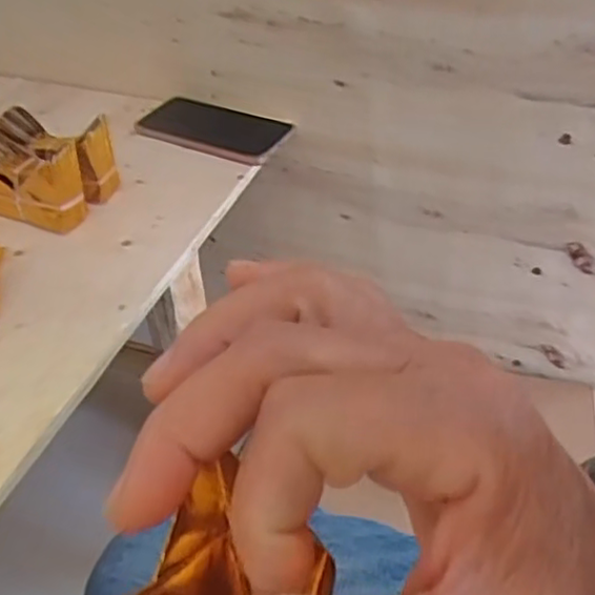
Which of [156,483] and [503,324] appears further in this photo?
[503,324]

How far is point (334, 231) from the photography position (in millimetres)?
872

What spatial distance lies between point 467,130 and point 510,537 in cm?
61.3

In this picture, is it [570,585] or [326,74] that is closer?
[570,585]

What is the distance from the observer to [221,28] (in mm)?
713

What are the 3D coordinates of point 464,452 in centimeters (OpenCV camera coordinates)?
(3.1, 2.8, 13.1)

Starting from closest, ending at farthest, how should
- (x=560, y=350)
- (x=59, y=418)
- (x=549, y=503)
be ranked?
(x=549, y=503) < (x=59, y=418) < (x=560, y=350)

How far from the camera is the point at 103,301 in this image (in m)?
0.565

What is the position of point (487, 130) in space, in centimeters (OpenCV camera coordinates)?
(18.9, -16.6, 68.7)

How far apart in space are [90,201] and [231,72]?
0.218 m

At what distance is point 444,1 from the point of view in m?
0.587

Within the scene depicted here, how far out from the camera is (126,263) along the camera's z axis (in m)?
0.600

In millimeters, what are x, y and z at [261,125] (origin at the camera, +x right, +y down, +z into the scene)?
(-40, -190, 764)

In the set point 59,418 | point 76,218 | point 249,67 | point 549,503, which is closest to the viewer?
point 549,503

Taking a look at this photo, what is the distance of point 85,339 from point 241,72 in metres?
0.357

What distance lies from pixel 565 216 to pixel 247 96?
0.361 metres

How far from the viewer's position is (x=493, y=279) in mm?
833

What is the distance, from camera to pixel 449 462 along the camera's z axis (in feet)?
0.431

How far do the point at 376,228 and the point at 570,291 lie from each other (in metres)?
0.233

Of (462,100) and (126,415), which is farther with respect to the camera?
(126,415)

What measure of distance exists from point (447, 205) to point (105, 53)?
1.375 ft

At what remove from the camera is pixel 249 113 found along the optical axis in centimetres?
76.9

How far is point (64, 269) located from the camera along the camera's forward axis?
1.953 ft
